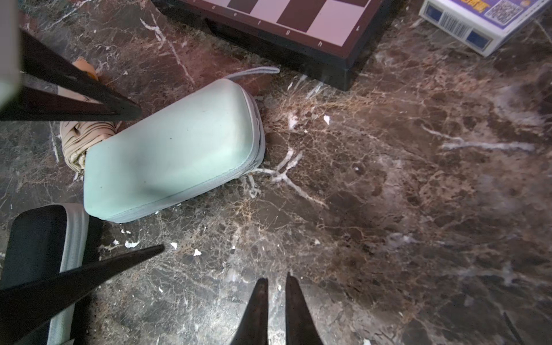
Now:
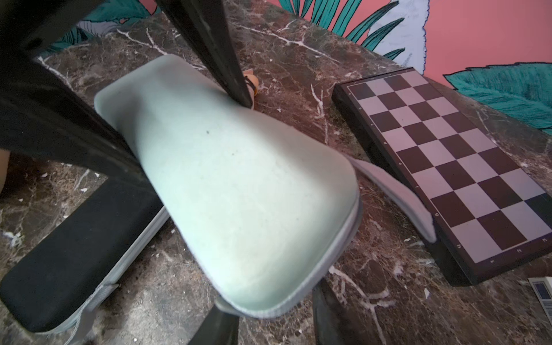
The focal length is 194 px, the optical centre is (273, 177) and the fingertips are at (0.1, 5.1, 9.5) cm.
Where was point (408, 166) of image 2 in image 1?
[242, 9]
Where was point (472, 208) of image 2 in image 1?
out of view
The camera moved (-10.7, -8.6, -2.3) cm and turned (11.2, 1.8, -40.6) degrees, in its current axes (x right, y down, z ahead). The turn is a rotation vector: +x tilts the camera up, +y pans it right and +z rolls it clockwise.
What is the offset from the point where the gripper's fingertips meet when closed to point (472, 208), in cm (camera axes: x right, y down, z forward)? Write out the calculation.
Match in image 1: out of view, so can't triangulate
Depth by eye ≈ 21.0 cm
Right of the camera ≈ 21.7 cm
Down from the camera ≈ 3.2 cm
Offset = (right, down, depth) - fingertips = (21.7, 3.2, 21.0) - (0.1, 5.1, 9.5) = (21.6, -1.9, 11.5) cm
Between the fingers? no
